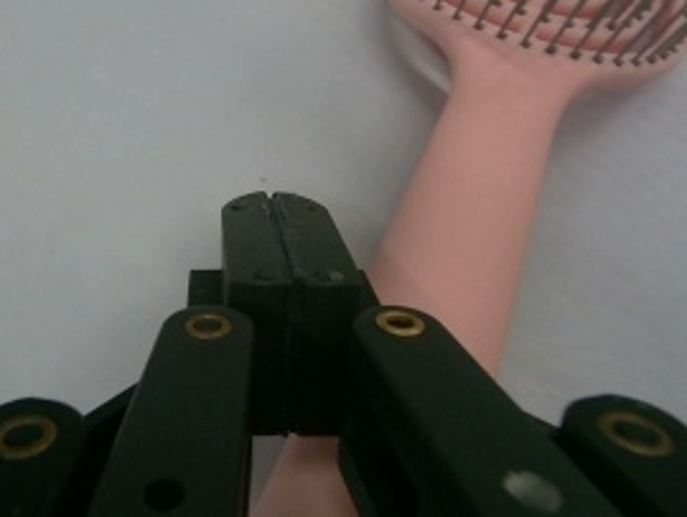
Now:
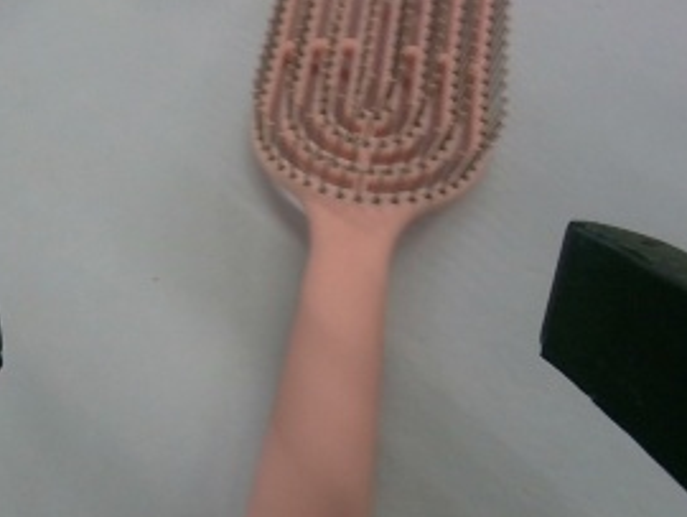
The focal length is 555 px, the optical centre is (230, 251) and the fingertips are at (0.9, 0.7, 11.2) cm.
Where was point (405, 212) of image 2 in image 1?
[587, 72]
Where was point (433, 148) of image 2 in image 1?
[629, 11]
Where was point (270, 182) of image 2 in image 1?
[400, 42]
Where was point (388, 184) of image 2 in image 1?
[565, 38]
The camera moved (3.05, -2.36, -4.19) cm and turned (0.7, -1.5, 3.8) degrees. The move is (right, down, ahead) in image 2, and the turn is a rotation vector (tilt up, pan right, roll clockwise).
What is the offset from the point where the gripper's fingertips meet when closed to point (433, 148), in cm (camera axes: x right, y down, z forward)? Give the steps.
In image 1: (629, 11)
Lens distortion: small
Without the rotation = (629, 11) rotated by (-0.7, 1.5, -3.8) degrees = (632, -12)
Shift in x = 632 - 433 = 199 px
Pixels from centre = 632 - 230 = 402 px
Depth = (focal length * move right - pixels from centre * move ahead) / shift = (555 * 3.05 - 402 * (-4.19)) / 199 = (1692.75 - (-1684.38)) / 199 = 3377.13 / 199 = 17.0 cm
Right of the camera = (x - centre x) * depth / focal length = (433 - 230) * 17.0 / 555 = 6.2 cm
Down from the camera = (y - centre y) * depth / focal length = (148 - 251) * 17.0 / 555 = -3.2 cm
From the fingertips = (right, down, depth) - fingertips = (6.2, -3.2, 17.0) - (0.9, 0.7, 11.2) = (5.3, -3.9, 5.8) cm
Would closing now pinch that exact spot? no
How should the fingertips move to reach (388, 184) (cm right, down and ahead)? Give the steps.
In image 1: (565, 38)
Lens distortion: small
Without the rotation = (565, 38) rotated by (-0.7, 1.5, -3.8) degrees = (569, 20)
Shift in x = 569 - 388 = 181 px
Pixels from centre = 569 - 230 = 339 px
Depth = (focal length * move right - pixels from centre * move ahead) / shift = (555 * 3.05 - 339 * (-4.19)) / 181 = (1692.75 - (-1420.41)) / 181 = 3113.16 / 181 = 17.2 cm
Right of the camera = (x - centre x) * depth / focal length = (388 - 230) * 17.2 / 555 = 4.9 cm
Down from the camera = (y - centre y) * depth / focal length = (184 - 251) * 17.2 / 555 = -2.1 cm
From the fingertips = (right, down, depth) - fingertips = (4.9, -2.1, 17.2) - (0.9, 0.7, 11.2) = (4.0, -2.8, 6.0) cm
Would closing now pinch that exact spot? no
